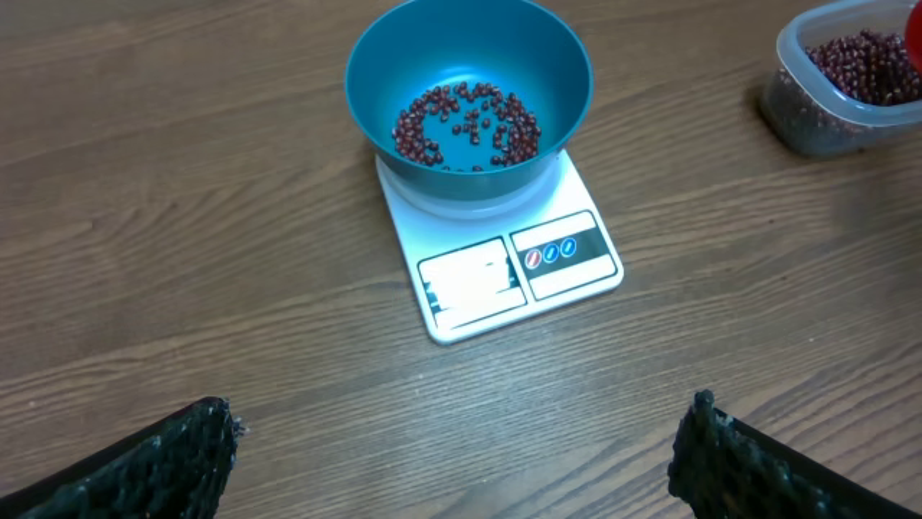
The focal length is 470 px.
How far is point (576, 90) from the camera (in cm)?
32.9
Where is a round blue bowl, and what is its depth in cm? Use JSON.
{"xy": [442, 42], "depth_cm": 37.3}
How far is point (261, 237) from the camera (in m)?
0.378
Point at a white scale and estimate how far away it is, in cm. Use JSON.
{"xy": [510, 254], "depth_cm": 34.9}
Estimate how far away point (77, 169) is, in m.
0.408
